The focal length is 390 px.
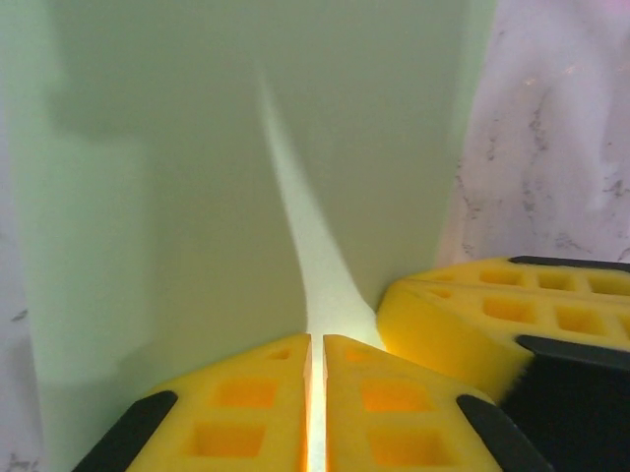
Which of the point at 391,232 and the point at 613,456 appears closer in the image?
the point at 613,456

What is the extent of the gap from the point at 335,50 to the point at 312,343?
0.221 ft

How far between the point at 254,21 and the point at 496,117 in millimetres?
69

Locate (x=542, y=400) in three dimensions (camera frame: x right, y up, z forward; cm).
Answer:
(4.0, -2.9, 6.7)

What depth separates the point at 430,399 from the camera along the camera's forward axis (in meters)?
0.062

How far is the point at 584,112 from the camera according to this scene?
0.393 feet

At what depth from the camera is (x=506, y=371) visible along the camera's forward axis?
0.227ft

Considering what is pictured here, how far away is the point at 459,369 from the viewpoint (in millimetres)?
77

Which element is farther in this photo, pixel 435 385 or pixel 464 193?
pixel 464 193

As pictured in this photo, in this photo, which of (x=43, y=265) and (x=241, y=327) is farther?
(x=241, y=327)

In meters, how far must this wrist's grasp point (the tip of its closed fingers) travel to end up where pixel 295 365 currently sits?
0.023

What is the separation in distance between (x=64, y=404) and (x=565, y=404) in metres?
0.091

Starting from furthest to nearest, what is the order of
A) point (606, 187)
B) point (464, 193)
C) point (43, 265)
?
point (606, 187) → point (464, 193) → point (43, 265)

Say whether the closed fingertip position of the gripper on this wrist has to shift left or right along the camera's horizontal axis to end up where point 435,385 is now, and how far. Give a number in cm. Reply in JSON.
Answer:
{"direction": "right", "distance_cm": 2.0}

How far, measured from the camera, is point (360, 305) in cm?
10.1

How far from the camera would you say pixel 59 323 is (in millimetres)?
66

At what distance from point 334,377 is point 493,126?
7.7cm

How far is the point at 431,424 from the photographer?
56mm

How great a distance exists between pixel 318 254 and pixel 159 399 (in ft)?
0.143

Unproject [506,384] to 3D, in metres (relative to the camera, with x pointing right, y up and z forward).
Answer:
(0.035, -0.027, 0.069)

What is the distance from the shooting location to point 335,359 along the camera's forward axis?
7.6cm

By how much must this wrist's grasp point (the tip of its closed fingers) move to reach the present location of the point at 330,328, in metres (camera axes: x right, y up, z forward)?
(0.003, 0.006, 0.003)

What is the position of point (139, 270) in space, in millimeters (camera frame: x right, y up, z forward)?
(-32, -7, 70)

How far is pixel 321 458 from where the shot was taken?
0.114 m

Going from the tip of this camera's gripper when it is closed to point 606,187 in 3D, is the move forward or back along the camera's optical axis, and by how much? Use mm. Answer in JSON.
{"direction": "forward", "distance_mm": 47}

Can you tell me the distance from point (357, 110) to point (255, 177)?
0.086 ft

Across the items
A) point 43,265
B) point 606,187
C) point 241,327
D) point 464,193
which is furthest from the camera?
point 606,187
